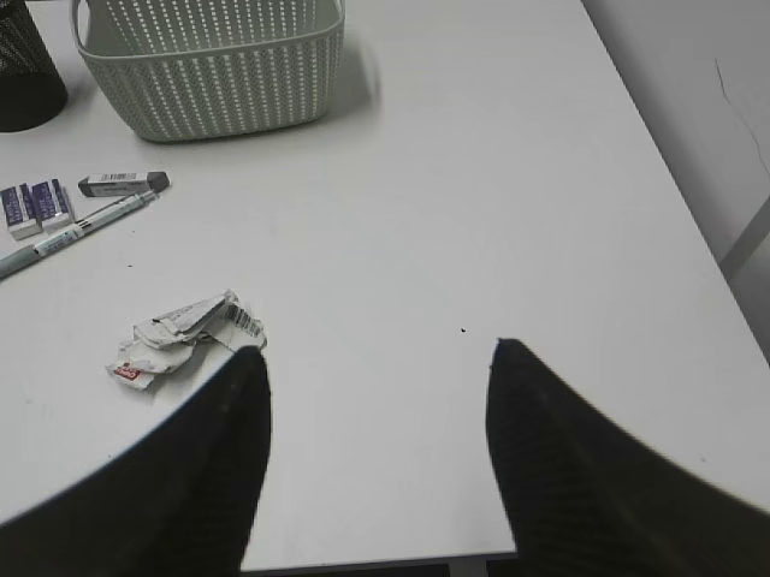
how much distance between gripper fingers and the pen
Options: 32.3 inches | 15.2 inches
15.2 inches
